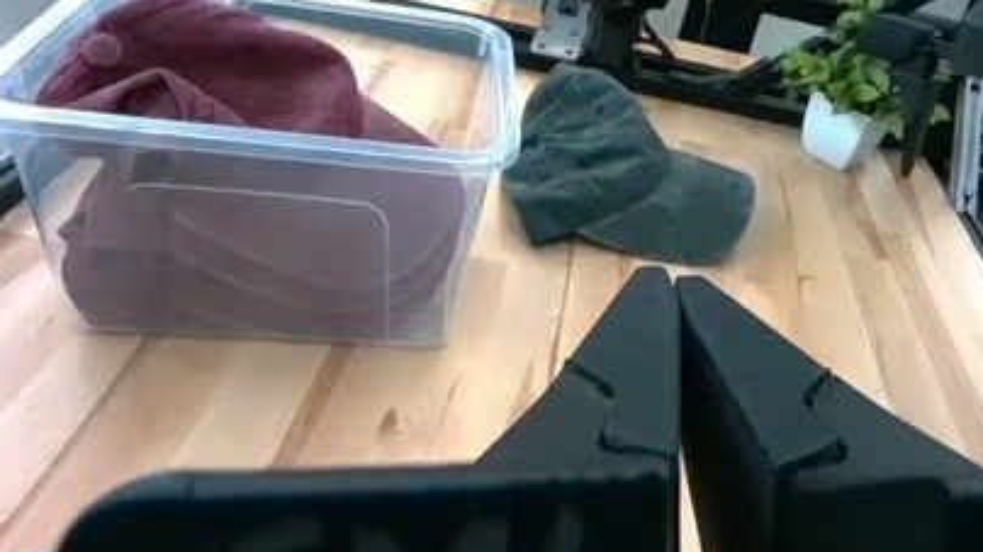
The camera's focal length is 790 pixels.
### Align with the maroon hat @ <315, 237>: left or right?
Pretty sure it's left.

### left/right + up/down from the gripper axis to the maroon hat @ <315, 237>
It's 6.5in left and 4.6in down in the gripper's frame.

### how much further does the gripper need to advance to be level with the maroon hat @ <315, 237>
Roughly 11.0in.

